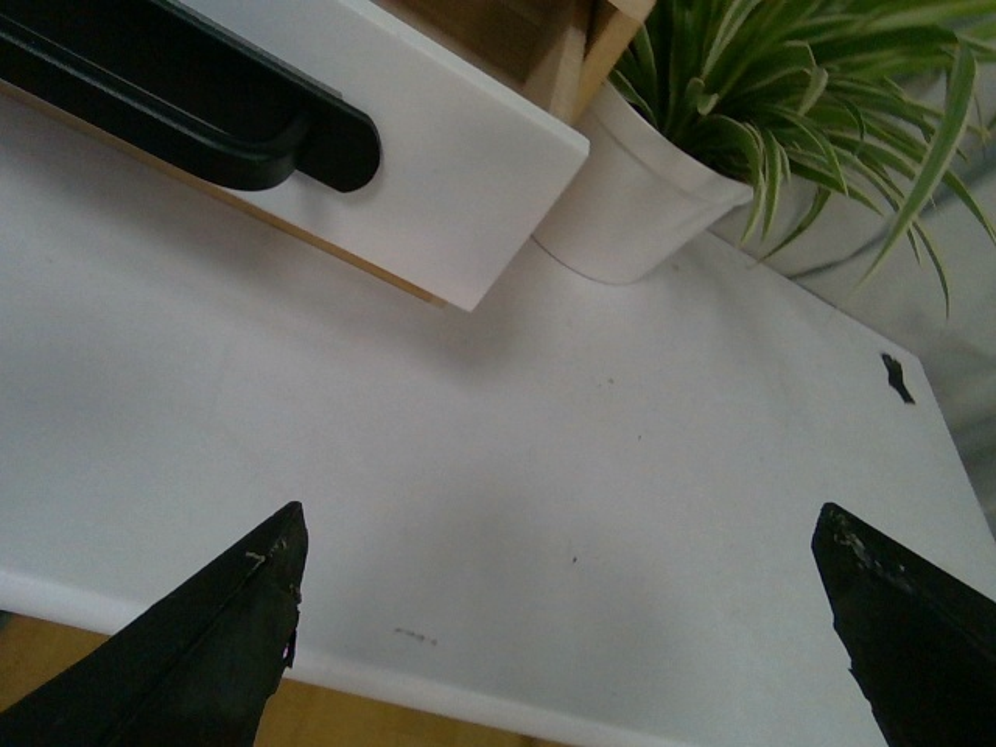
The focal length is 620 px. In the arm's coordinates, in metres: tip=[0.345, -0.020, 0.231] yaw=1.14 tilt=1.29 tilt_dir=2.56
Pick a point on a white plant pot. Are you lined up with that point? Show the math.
White plant pot: at (638, 193)
Where the gripper would land if lowered vertically: (263, 746)
Error right in the picture: about 0.136 m
Error up in the picture: about 0.315 m
Picture right, in the arm's axes = (cos(yaw), sin(yaw)) = (cos(1.14), sin(1.14)) = (0.418, 0.909)
Picture up, in the arm's axes = (-sin(yaw), cos(yaw)) = (-0.909, 0.418)
Move = error right * picture right + error up * picture up = 0.136 * (0.418, 0.909) + 0.315 * (-0.909, 0.418) = (-0.229, 0.255) m
Target = tip + move = (0.345, -0.020) + (-0.229, 0.255) = (0.116, 0.235) m
Distance to move = sqrt((-0.229)^2 + 0.255^2) = 0.343 m
Lined up (within 0.02 m)? 0.343 >= 0.02, so no
